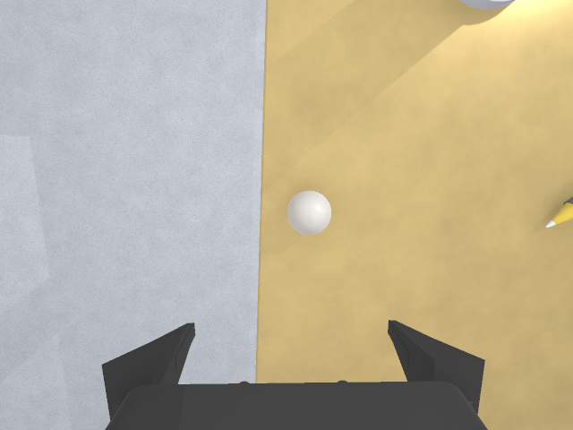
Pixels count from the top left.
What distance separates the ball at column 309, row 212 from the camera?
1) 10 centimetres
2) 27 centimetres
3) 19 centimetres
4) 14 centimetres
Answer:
2) 27 centimetres
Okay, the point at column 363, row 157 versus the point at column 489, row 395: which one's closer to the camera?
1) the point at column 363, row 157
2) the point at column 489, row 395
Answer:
1) the point at column 363, row 157
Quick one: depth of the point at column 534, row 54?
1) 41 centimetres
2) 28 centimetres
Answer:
2) 28 centimetres
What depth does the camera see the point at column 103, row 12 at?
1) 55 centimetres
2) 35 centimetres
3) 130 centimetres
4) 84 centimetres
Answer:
4) 84 centimetres
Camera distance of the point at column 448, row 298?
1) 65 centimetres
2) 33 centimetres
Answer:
2) 33 centimetres
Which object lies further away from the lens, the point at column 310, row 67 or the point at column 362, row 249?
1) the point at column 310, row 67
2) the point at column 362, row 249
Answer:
2) the point at column 362, row 249
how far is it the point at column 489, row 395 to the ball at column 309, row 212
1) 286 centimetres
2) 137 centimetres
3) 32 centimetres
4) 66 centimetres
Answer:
3) 32 centimetres
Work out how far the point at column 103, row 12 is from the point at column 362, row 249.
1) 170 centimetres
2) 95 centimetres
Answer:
2) 95 centimetres
